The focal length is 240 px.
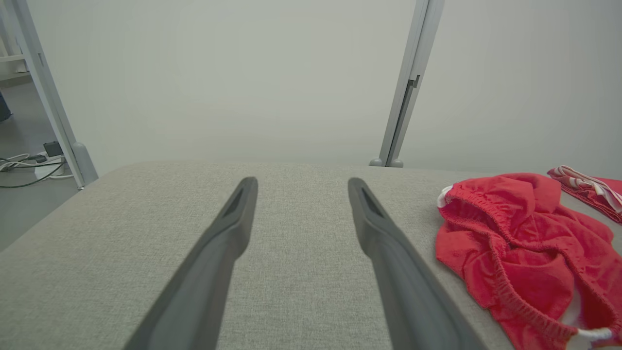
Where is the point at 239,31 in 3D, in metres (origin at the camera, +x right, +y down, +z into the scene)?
(-0.179, -0.343, 0.601)

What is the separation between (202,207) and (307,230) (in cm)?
15.0

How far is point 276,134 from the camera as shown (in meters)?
0.739

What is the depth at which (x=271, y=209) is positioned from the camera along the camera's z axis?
1.085 ft

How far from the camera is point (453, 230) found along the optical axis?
0.284m

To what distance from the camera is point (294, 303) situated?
0.218m

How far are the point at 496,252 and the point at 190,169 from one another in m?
0.457

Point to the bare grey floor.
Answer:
(20, 209)

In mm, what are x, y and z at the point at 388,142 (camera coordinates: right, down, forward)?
(249, -77, 755)

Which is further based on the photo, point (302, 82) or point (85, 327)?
point (302, 82)

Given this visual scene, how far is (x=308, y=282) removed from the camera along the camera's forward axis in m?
0.237

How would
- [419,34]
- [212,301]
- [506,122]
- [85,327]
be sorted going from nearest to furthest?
[212,301]
[85,327]
[419,34]
[506,122]

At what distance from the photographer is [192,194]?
1.173 feet

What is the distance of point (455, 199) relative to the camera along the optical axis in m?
0.292

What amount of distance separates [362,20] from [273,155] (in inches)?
17.81

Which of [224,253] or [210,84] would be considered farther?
[210,84]

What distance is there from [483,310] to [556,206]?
0.131 metres

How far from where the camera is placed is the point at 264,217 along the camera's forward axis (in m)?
0.317
